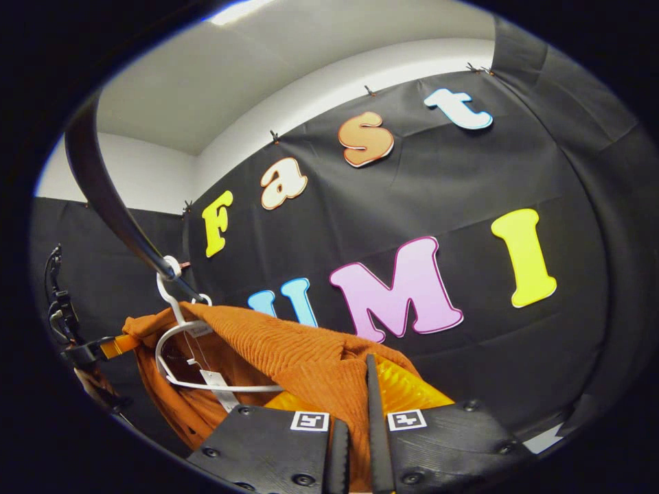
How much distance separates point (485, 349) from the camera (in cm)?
42.2

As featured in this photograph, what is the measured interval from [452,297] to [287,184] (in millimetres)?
730

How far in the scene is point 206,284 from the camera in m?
1.00

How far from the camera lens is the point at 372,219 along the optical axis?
64.4 centimetres

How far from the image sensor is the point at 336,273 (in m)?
0.68

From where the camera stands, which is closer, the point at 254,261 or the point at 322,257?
the point at 322,257

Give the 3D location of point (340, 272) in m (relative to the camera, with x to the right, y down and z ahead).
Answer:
(0.034, 0.090, 0.670)

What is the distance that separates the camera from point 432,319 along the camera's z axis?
1.691 feet

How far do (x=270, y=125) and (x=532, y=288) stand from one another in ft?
6.25

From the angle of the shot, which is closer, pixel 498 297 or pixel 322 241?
pixel 498 297

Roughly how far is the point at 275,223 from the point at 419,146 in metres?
0.60

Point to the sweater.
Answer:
(285, 350)

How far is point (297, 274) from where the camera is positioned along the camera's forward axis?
0.75 metres

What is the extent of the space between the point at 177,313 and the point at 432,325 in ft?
1.89

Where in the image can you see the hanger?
(189, 343)

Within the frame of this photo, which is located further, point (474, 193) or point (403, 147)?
point (403, 147)

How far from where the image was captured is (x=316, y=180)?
763 millimetres

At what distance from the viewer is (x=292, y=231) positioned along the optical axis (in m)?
0.79

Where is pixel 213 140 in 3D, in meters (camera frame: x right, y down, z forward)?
(-1.304, -1.311, 1.872)
